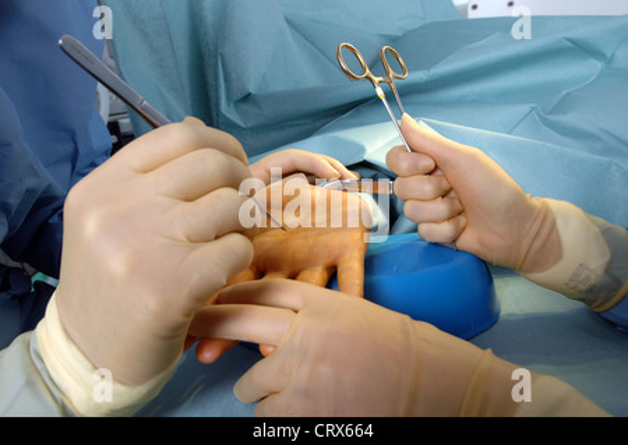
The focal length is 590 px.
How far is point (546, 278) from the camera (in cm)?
41.6
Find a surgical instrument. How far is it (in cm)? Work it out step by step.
Position in the image: (126, 91)
Endpoints: (62, 38), (285, 228)
Span in the image = √((285 − 62)² + (228 − 38)²) = 293 px
Actual span ≈ 14.5 cm
Depth = focal length × actual span ÷ span in the image = 590 × 14.5 ÷ 293 = 29.2 cm
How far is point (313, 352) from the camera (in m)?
0.300
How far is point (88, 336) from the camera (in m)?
0.300
